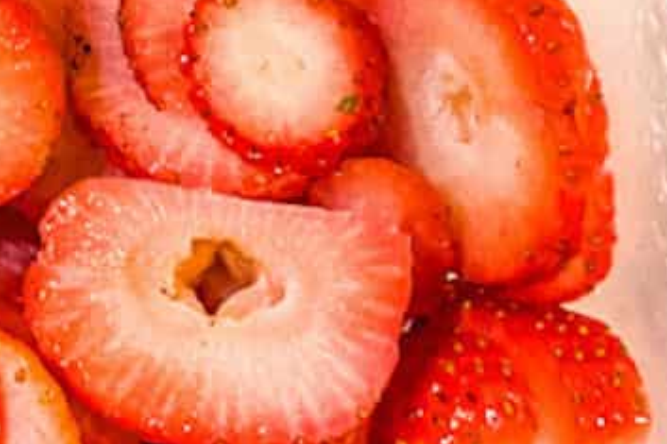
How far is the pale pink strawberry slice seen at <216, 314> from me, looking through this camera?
approximately 31.3 cm
